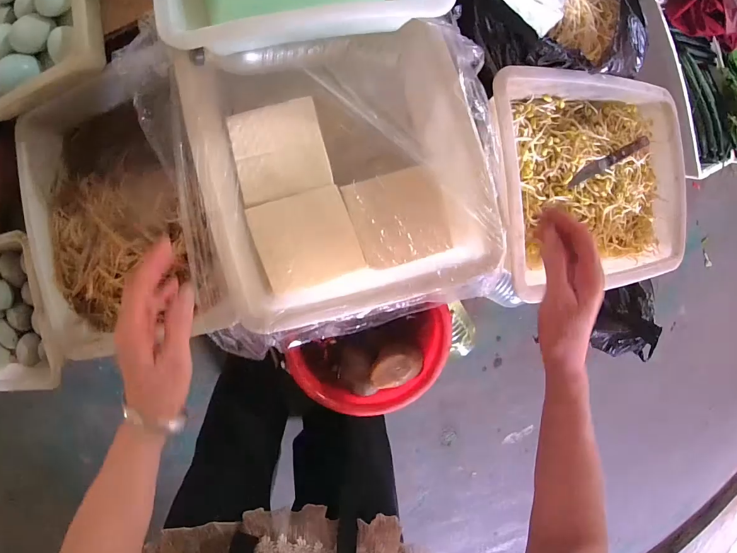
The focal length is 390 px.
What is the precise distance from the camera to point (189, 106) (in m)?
0.340

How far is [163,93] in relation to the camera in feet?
1.124

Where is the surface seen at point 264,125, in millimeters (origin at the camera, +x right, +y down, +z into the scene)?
(-114, -172, 407)

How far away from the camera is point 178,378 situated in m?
0.269

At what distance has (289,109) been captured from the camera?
1.342 ft

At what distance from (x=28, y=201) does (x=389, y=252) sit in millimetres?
449

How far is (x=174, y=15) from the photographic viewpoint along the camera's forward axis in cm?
23.4

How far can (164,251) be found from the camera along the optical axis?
303 millimetres

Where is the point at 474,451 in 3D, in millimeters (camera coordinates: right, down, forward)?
(352, 544, 1104)

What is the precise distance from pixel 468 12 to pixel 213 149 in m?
0.381

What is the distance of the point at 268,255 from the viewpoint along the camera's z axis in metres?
0.414

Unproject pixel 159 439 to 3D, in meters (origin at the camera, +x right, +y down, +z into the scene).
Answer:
(-0.170, 0.141, 0.271)

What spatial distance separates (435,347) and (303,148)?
37.2 cm

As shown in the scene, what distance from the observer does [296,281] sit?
0.429 m

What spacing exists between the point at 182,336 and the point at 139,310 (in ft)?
0.132

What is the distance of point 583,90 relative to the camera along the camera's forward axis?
0.473m
